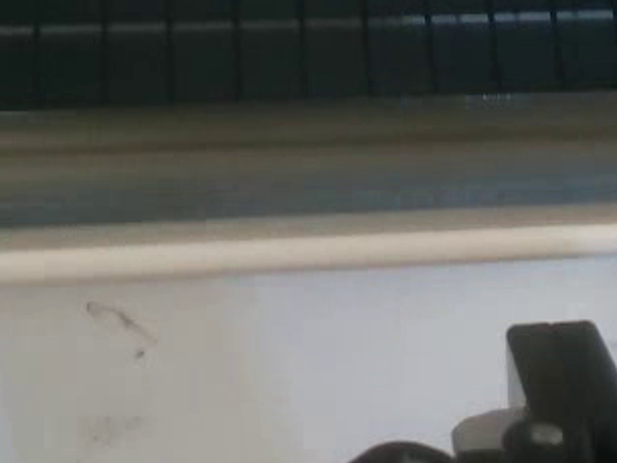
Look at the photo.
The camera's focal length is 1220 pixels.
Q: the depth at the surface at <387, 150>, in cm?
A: Around 44.0 cm
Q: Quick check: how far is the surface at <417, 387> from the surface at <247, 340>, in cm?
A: Around 6.2 cm
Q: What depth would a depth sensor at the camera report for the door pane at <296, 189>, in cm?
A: Around 42.3 cm
